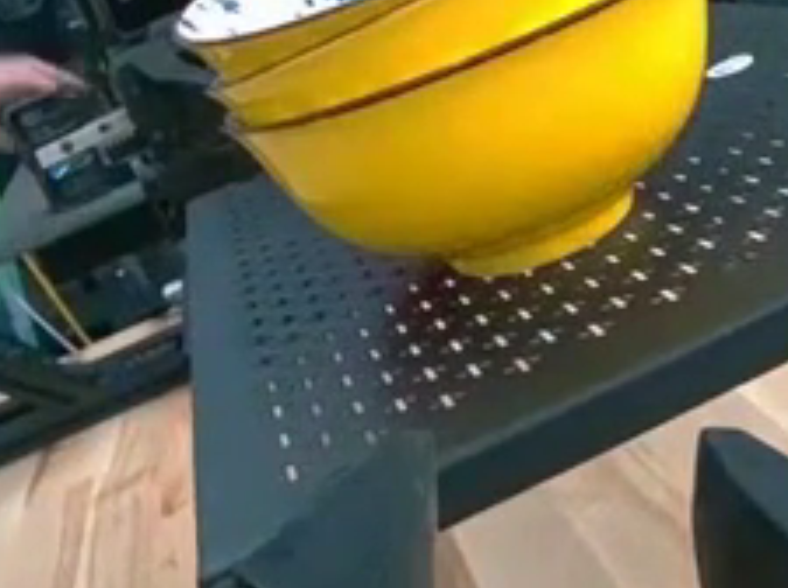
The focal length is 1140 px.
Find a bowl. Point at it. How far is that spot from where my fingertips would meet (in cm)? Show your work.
Where the fingertips would meet: at (581, 480), depth ≈ 10.9 cm
Bowl: at (467, 169), depth ≈ 22.6 cm
Forward = object depth − fingertip depth = 22.6 − 10.9 = 11.7 cm
Right of the fingertips ≈ -1.1 cm
Down from the fingertips ≈ -4.2 cm
Distance = √(forward² + right² + down²) = √(11.7² + (-1.1)² + (-4.2)²) = 12.5 cm
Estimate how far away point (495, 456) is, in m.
0.195
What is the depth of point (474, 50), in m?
0.211
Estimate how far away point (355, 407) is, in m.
0.230
